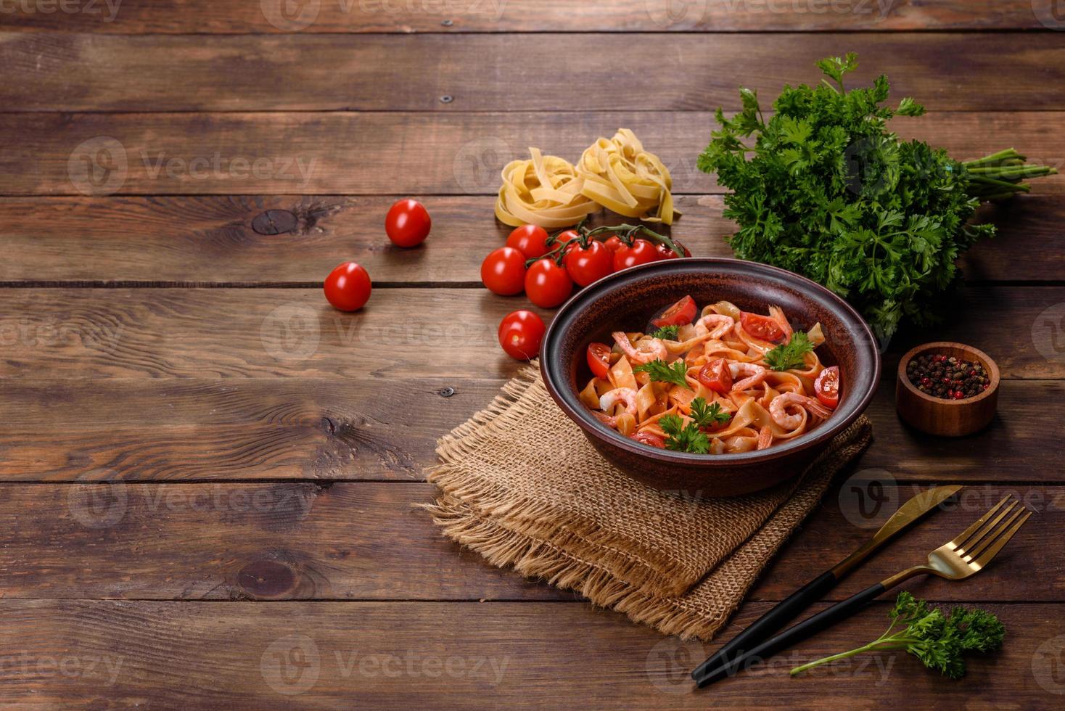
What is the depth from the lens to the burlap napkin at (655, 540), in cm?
174.5
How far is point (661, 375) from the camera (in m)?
1.741
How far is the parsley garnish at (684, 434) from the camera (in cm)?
171.0
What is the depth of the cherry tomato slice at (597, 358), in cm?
177.8
